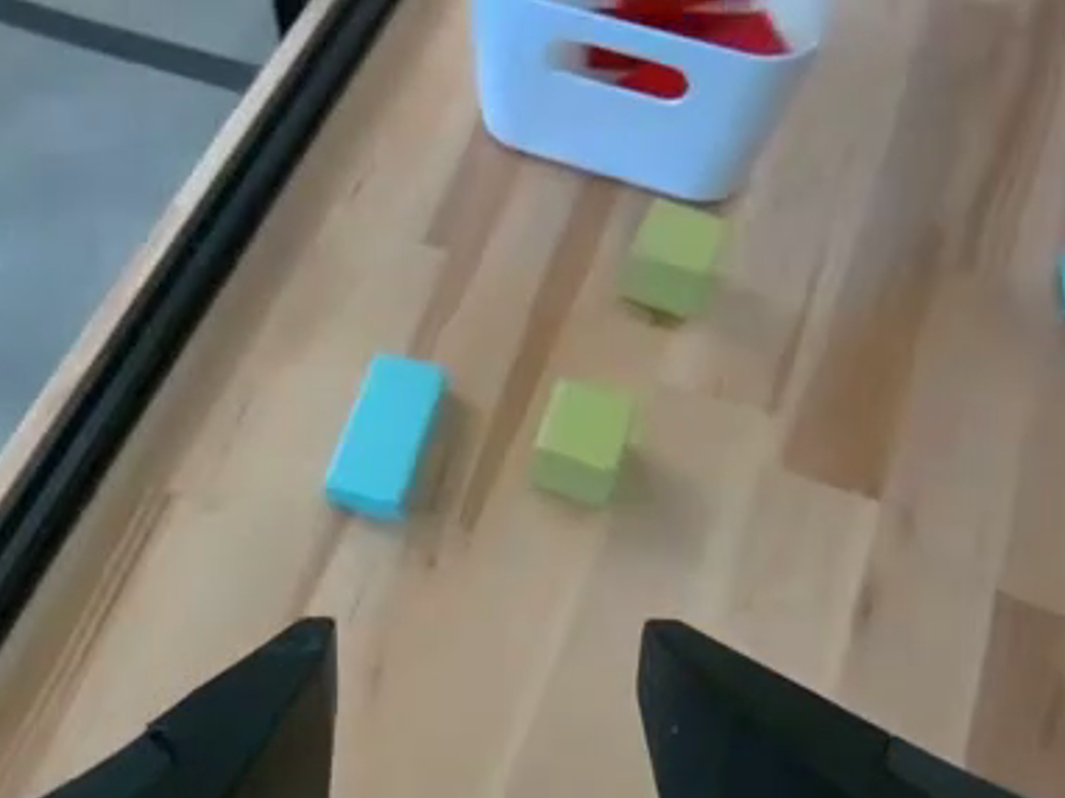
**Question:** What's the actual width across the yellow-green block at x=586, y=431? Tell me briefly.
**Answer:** Around 0.029 m, I'd say.

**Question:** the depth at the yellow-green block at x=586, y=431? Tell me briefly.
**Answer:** It's roughly 0.307 m from the lens.

